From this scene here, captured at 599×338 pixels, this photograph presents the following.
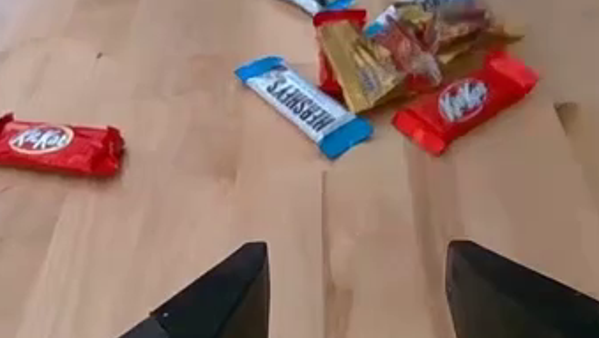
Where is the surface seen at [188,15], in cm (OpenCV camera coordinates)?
(-8.3, -11.5, 43.0)

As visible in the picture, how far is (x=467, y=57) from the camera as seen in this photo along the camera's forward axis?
36.7 centimetres

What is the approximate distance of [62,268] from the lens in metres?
0.281

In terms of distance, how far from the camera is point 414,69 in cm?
34.7

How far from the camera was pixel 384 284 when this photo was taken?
26.8cm

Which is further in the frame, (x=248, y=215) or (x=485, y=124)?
(x=485, y=124)

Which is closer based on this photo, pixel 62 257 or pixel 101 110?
pixel 62 257

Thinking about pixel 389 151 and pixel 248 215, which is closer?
pixel 248 215

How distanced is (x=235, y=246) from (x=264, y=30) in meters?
0.186

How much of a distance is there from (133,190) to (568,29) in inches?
12.25

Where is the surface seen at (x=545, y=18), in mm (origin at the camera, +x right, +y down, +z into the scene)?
(176, -107, 409)

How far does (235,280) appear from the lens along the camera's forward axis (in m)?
0.086

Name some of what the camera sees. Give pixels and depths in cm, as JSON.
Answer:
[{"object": "lone red bar", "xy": [50, 144], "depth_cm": 32.2}]

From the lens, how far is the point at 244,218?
0.297 metres

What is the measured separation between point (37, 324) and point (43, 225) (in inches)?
2.34

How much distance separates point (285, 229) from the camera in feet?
0.957

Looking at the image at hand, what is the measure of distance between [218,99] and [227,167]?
0.195 ft

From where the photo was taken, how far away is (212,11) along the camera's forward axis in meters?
0.432
